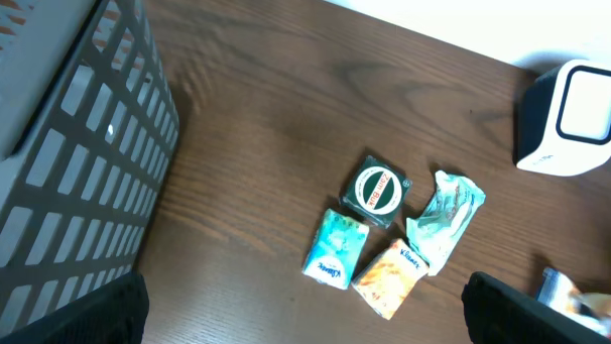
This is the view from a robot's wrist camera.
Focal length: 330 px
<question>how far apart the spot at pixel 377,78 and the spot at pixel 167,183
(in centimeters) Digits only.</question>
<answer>30.0</answer>
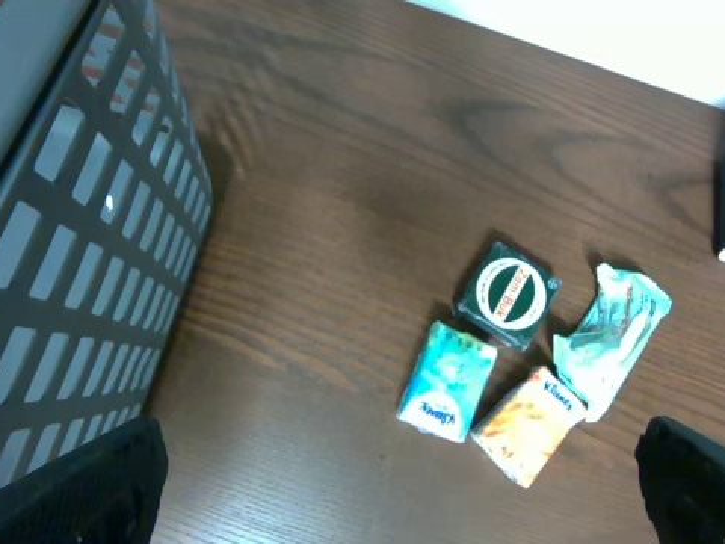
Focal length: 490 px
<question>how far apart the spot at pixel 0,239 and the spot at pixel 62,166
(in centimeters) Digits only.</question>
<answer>3.2</answer>
